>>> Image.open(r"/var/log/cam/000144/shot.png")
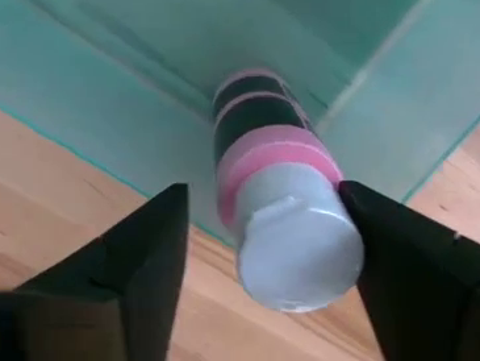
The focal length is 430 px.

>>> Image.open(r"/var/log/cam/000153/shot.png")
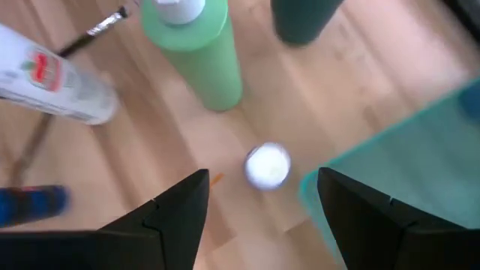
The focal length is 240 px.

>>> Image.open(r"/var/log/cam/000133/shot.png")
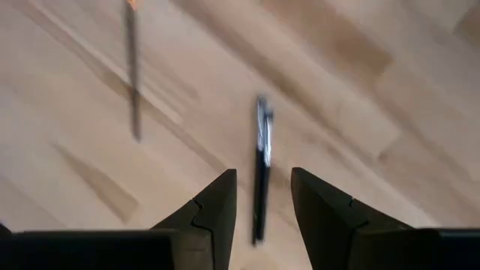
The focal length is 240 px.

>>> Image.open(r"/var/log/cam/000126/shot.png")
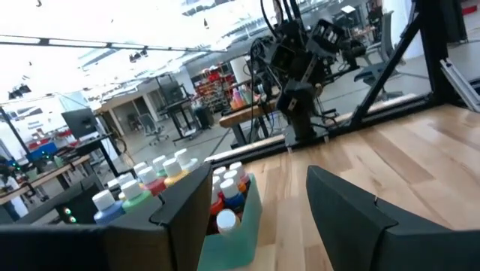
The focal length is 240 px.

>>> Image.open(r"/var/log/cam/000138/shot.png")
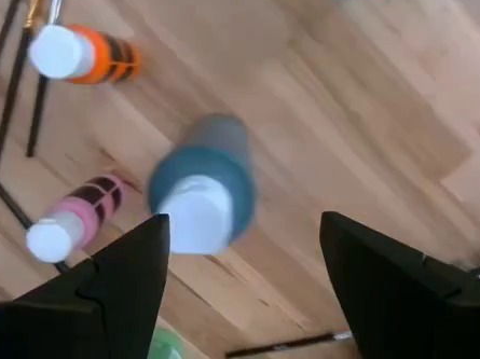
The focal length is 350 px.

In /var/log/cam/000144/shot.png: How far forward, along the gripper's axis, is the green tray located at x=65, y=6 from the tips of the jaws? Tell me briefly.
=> I'd say 7.4 centimeters.
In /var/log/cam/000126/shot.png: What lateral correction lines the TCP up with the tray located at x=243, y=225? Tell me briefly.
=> 0.7 centimeters to the left, approximately.
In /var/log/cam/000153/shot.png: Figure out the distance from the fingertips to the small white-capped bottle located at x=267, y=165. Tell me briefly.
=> Estimated at 4.4 centimeters.
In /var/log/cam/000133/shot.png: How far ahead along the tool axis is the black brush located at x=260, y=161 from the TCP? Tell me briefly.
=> It's 11.6 centimeters.
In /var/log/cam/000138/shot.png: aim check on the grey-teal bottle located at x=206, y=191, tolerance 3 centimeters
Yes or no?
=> yes
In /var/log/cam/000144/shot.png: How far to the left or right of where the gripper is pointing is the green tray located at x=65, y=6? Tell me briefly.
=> 7.5 centimeters to the left, roughly.
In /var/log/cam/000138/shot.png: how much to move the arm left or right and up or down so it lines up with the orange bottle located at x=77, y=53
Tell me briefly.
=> I'd say 8.3 centimeters to the left and 4.6 centimeters up.
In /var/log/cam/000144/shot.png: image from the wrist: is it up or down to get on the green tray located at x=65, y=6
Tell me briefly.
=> Head up to aim at the green tray located at x=65, y=6.
